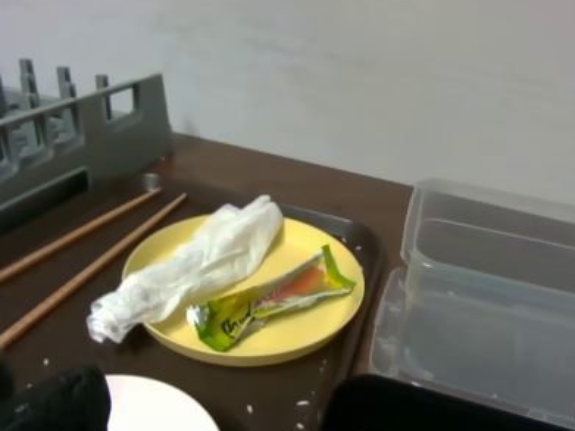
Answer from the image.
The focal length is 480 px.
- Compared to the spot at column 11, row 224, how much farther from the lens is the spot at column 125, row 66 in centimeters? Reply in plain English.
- Looks like 26.2 centimetres.
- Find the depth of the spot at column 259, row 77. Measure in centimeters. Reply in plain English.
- About 62.6 centimetres from the camera.
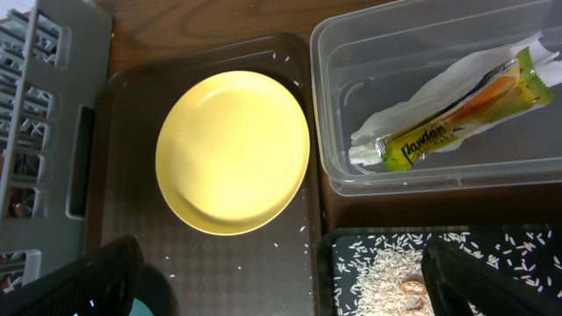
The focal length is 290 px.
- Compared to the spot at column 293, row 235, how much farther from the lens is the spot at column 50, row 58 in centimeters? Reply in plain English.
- Looks like 5.7 centimetres.
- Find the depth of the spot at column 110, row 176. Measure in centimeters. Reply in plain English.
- About 37.8 centimetres from the camera.
